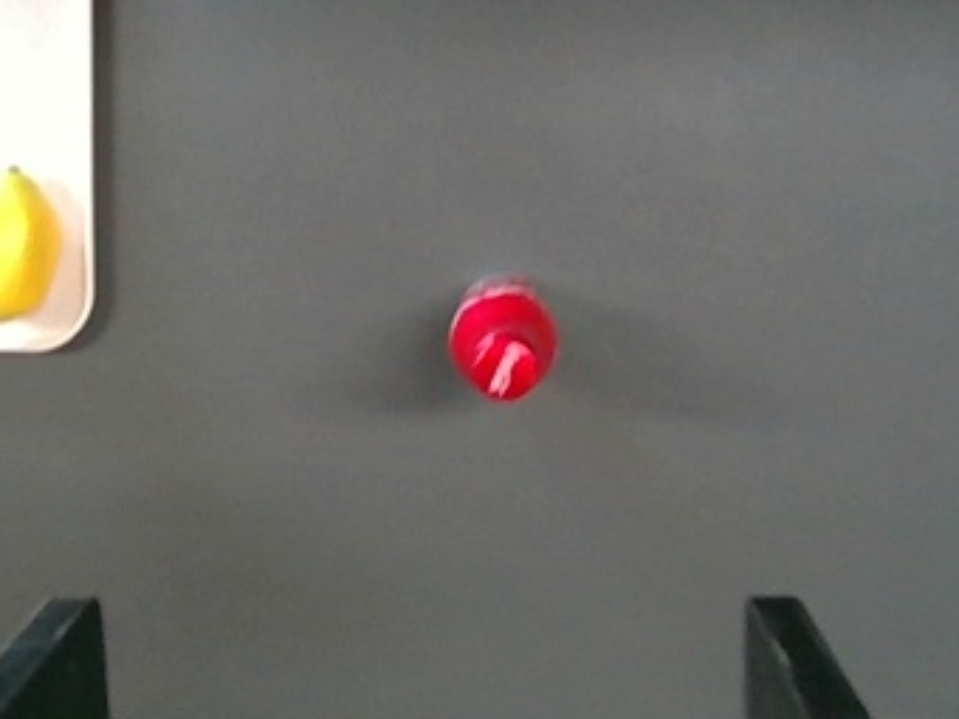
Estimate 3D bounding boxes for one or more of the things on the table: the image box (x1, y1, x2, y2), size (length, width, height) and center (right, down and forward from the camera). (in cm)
red bottle: [448, 276, 556, 400], [4.5, 4.0, 17.8], [0.9, -1.7, 54.5] cm

